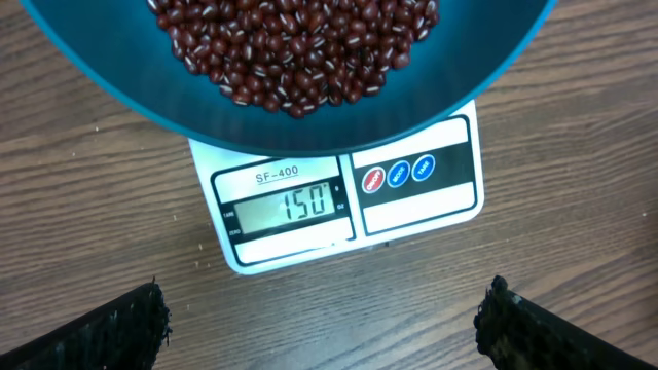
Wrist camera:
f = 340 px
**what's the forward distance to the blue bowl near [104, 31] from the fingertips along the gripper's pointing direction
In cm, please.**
4.8cm

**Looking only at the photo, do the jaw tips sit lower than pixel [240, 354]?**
no

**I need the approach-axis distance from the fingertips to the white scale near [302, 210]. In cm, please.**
8.9cm

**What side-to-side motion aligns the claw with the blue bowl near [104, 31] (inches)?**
2.9in left

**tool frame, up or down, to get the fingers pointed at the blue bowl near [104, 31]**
up

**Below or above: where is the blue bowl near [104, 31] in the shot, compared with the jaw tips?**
above

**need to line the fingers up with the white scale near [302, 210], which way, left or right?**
left

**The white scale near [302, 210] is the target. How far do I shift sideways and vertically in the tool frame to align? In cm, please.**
1.5cm left / 2.1cm down

